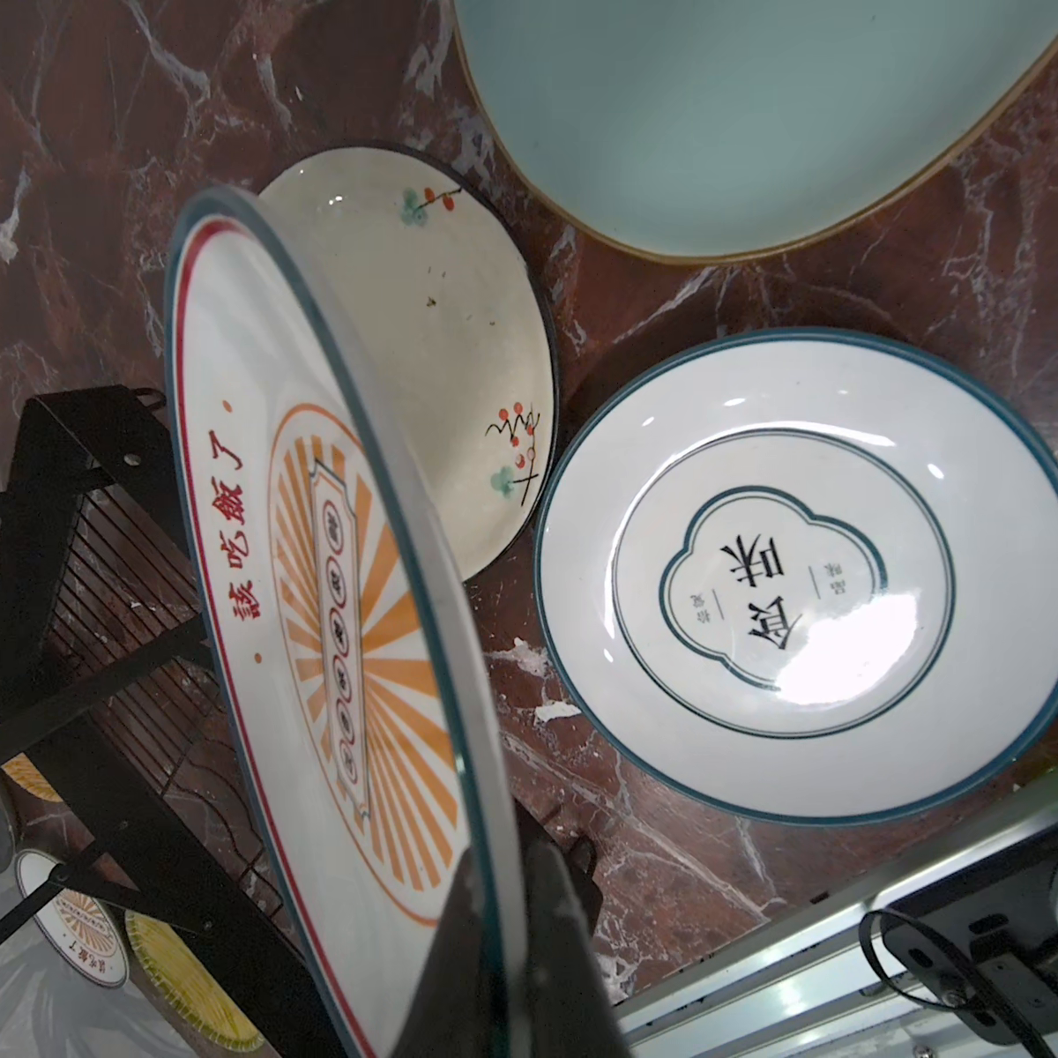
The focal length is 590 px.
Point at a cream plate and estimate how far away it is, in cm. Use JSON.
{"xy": [815, 563], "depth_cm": 24.7}
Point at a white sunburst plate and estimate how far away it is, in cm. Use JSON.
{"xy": [339, 611], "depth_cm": 14.7}
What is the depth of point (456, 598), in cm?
6.7
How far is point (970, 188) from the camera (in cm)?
19.7
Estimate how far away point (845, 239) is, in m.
0.214
